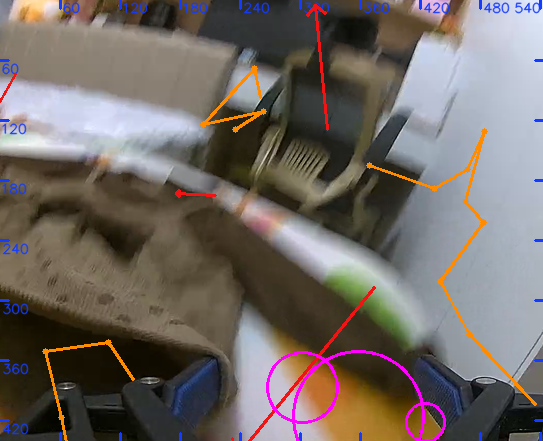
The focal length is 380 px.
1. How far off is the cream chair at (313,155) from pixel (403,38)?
About 1.07 m, straight-line.
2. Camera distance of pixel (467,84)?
Looks like 1.33 m.
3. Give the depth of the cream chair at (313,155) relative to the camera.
It's roughly 1.37 m from the lens.
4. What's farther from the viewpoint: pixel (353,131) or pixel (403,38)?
Pixel (403,38) is deeper.
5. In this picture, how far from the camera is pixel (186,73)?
Its depth is about 1.51 m.
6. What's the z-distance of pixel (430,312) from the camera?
Roughly 1.05 m from the viewpoint.
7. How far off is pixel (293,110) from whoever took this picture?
That's 1.50 m.
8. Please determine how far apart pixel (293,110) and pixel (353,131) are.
It's about 0.26 m.
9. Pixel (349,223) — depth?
Looks like 1.36 m.
